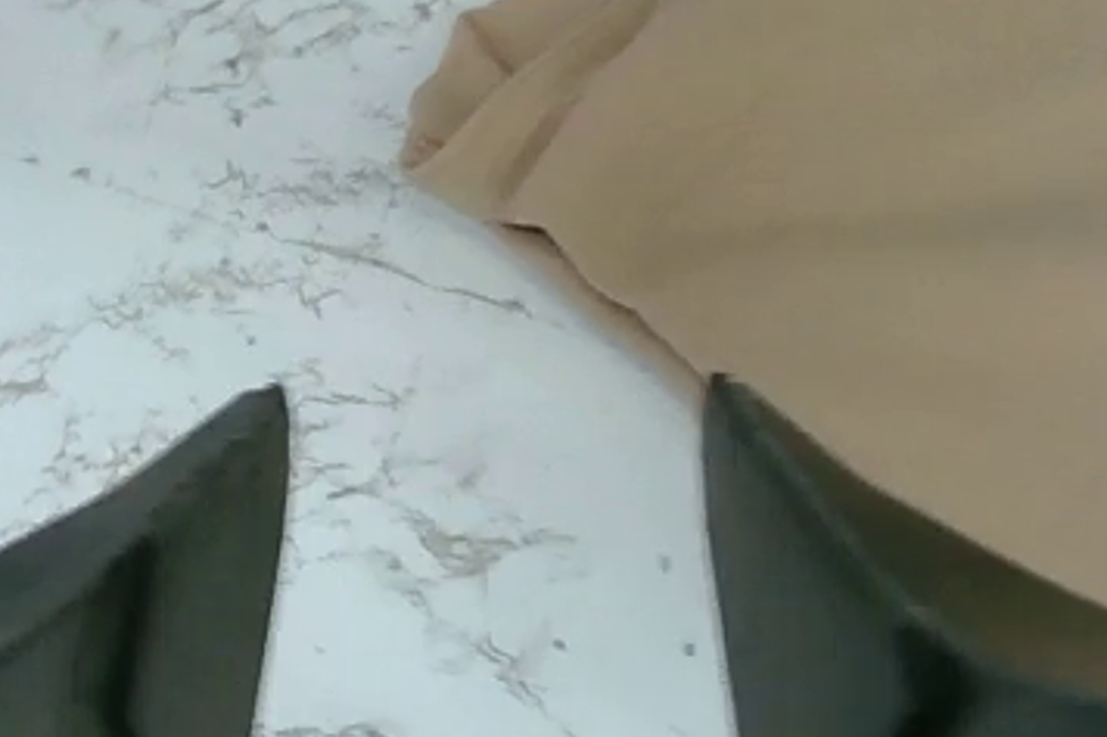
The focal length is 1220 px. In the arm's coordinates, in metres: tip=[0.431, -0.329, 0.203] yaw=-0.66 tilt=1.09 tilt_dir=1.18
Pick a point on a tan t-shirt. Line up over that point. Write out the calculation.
Tan t-shirt: pixel (996, 79)
Where the gripper would land: (836, 428)
Gap right in the image ~ 0.046 m
Gap up in the image ~ 0.079 m
Image right, in the arm's axes = (cos(yaw), sin(yaw)) = (cos(-0.66), sin(-0.66)) = (0.790, -0.613)
Image up, in the arm's axes = (-sin(yaw), cos(yaw)) = (0.613, 0.790)
Move = gap right * image right + gap up * image up = 0.046 * (0.790, -0.613) + 0.079 * (0.613, 0.790) = (0.085, 0.034) m
New position = tip + move = (0.431, -0.329) + (0.085, 0.034) = (0.516, -0.295) m
Distance to move = sqrt(0.085**2 + 0.034**2) = 0.092 m
Already lined up (within 0.02 m)? 0.092 >= 0.02, so no
